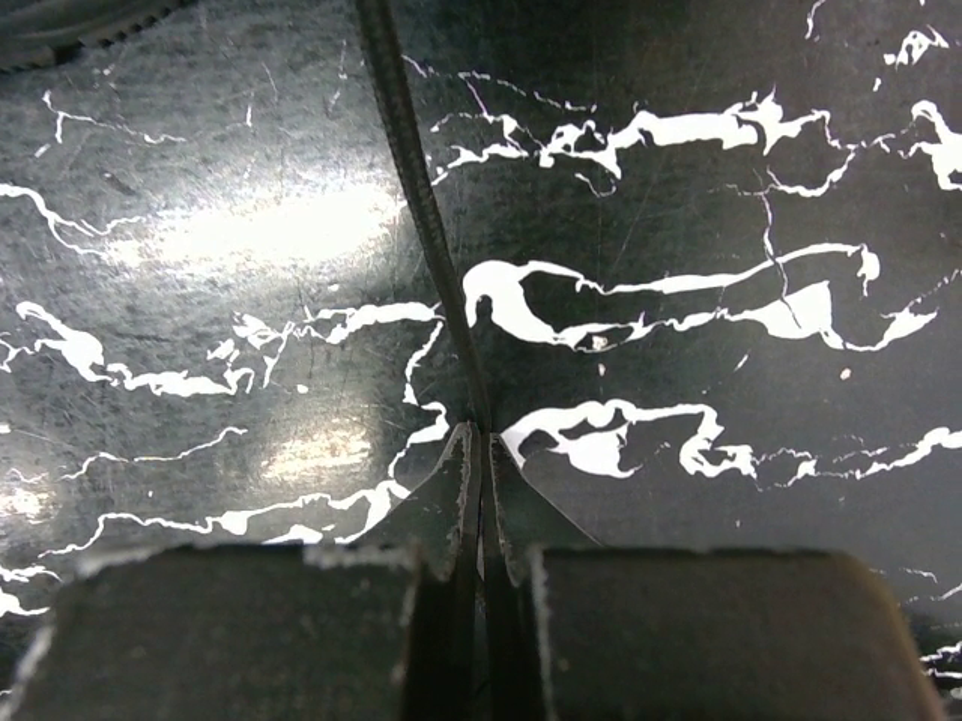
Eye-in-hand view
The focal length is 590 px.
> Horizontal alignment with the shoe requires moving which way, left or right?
left
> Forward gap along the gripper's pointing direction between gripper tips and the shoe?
37 mm
